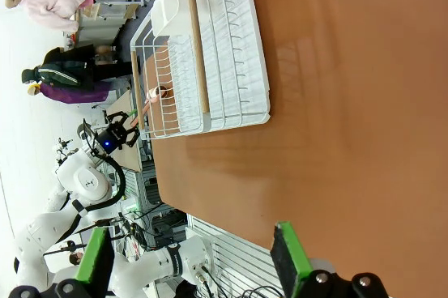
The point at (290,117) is 0.000 m above the table.
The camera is 0.367 m above the table.
